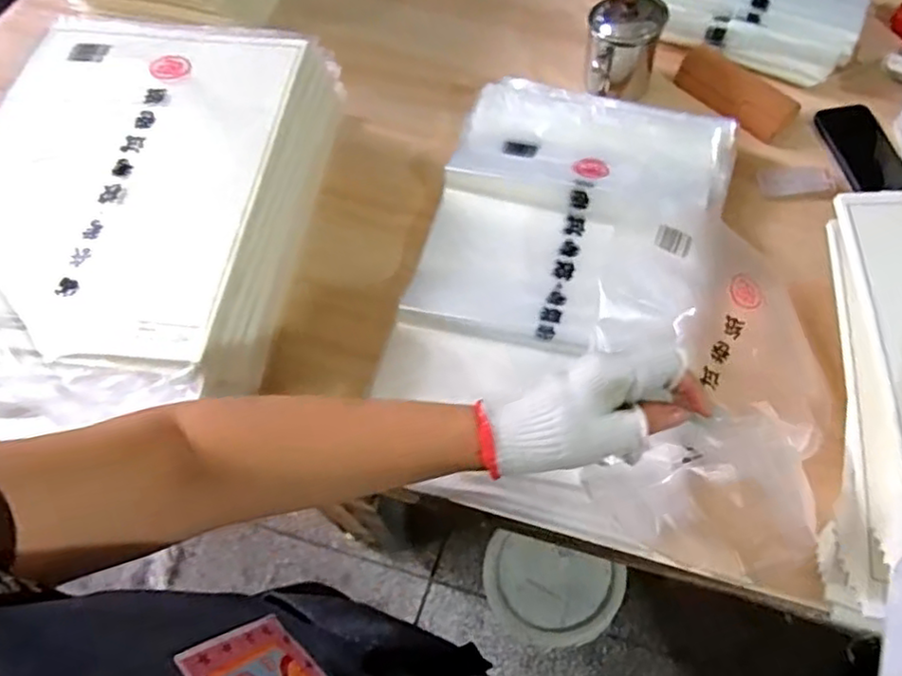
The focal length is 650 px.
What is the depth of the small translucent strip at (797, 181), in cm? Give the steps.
Endpoints: (759, 183), (837, 183)
Real size ≈ 9.5 cm
Size in the image = 837 − 759 = 78 px
Distance from the camera = focal length × real size / size in the image = 650 × 9.5 / 78 = 79.2 cm
